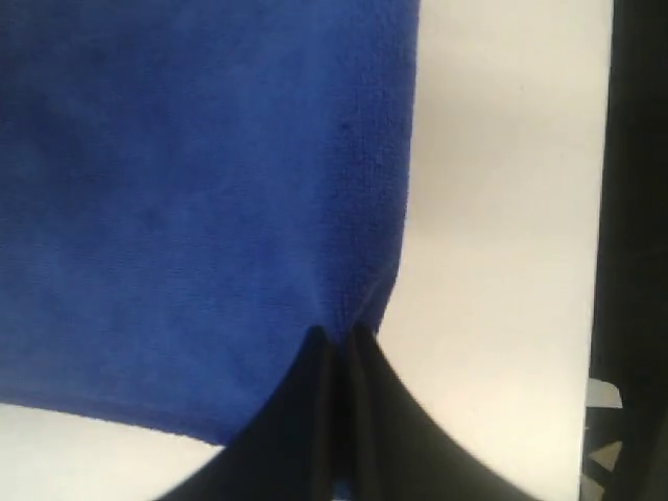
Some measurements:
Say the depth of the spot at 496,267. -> The camera is 22.9 cm from the spot at 496,267.
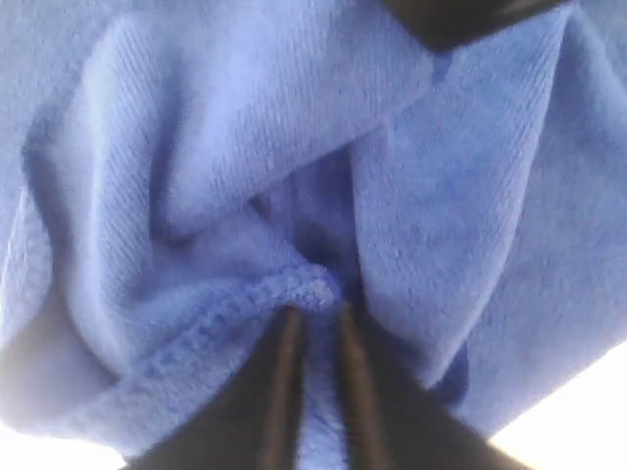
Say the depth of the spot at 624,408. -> The camera is 16.2 cm from the spot at 624,408.
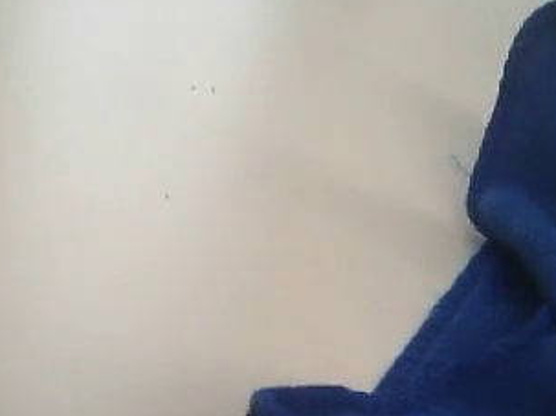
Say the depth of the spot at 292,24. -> The camera is 37.1 cm from the spot at 292,24.
